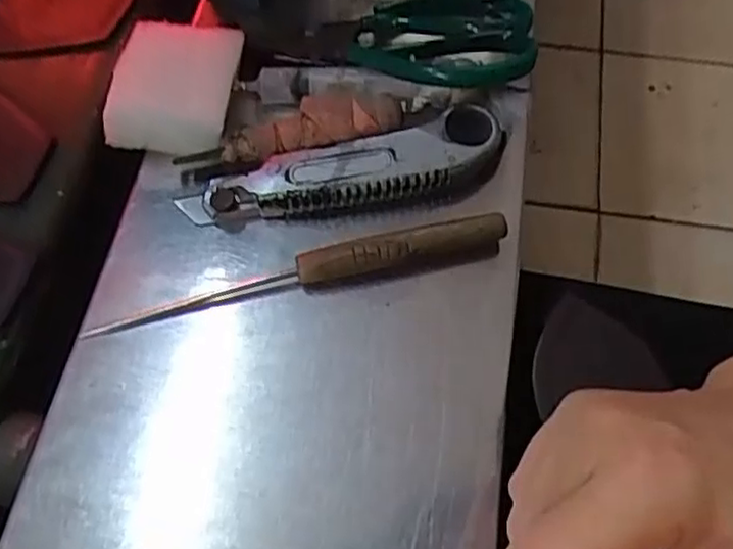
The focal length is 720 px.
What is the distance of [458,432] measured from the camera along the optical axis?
1.045 ft

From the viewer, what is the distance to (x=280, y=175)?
35.7cm

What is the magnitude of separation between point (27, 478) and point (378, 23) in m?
0.30

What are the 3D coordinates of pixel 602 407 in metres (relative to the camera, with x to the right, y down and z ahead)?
(0.073, 0.041, 0.224)

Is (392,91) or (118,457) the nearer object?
(118,457)

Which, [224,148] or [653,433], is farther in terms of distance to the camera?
[224,148]

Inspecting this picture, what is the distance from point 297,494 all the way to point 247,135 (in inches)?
7.18

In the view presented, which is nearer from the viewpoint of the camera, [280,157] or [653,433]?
[653,433]

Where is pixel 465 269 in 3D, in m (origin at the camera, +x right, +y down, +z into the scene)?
(0.049, -0.002, 0.361)

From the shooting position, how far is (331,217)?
0.37 meters

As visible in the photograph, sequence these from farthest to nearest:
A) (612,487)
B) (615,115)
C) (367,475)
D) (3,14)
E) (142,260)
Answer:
(615,115), (3,14), (142,260), (367,475), (612,487)

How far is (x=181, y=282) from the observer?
354 millimetres

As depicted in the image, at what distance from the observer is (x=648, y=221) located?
1315 mm

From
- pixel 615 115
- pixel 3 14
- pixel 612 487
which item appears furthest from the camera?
pixel 615 115

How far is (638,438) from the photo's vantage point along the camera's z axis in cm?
20.5

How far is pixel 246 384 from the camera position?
1.056ft

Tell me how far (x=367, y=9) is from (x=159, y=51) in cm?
15.8

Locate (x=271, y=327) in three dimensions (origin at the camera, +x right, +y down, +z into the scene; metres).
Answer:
(-0.044, 0.024, 0.337)

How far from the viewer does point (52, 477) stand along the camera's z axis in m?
0.31

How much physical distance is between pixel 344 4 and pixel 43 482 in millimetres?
344

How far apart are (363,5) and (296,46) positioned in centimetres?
8.4

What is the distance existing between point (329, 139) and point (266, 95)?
0.05 meters

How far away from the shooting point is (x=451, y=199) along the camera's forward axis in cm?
37.5
